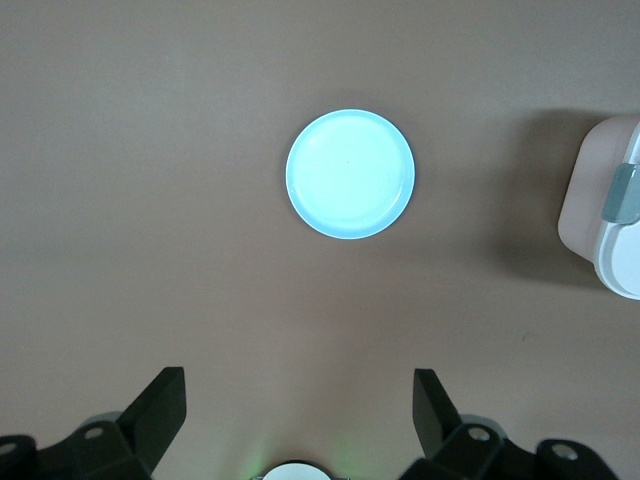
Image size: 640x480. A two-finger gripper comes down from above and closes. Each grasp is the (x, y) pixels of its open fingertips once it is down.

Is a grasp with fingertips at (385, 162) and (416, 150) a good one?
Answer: Yes

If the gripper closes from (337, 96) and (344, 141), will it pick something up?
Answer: Yes

